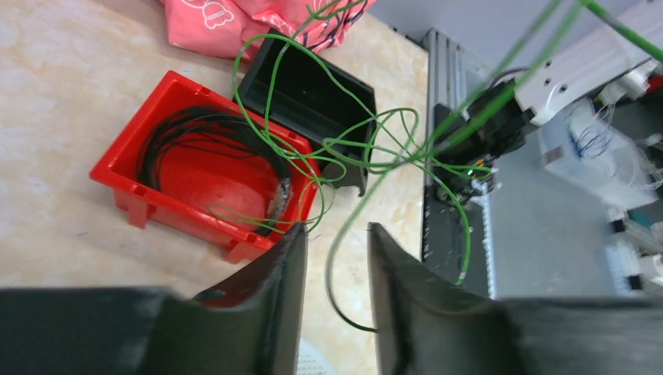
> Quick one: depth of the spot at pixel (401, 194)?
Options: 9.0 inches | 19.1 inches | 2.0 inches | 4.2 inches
19.1 inches
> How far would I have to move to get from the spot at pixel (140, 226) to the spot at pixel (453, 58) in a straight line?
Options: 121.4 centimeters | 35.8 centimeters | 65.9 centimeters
65.9 centimeters
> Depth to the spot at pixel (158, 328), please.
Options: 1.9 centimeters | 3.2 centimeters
3.2 centimeters
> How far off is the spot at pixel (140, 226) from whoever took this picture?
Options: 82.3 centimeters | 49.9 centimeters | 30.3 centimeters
30.3 centimeters
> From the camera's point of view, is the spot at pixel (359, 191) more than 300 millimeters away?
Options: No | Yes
Yes
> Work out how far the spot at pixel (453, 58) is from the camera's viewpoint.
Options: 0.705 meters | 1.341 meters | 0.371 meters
0.705 meters
